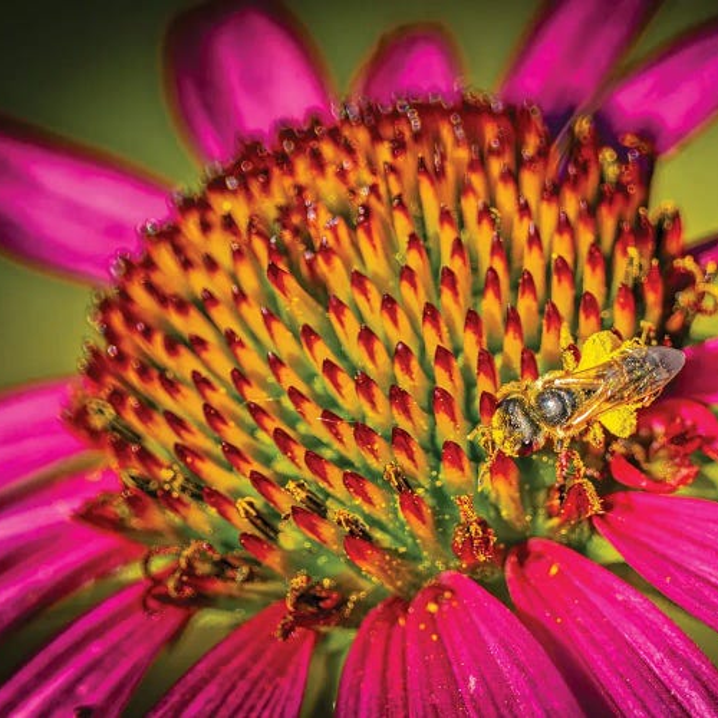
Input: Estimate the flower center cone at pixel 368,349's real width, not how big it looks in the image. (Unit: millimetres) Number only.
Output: 31
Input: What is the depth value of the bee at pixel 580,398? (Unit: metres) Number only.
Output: 0.063
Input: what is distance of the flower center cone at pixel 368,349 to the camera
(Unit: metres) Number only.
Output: 0.067
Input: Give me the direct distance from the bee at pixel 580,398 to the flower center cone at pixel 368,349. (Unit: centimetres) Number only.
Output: 1.0
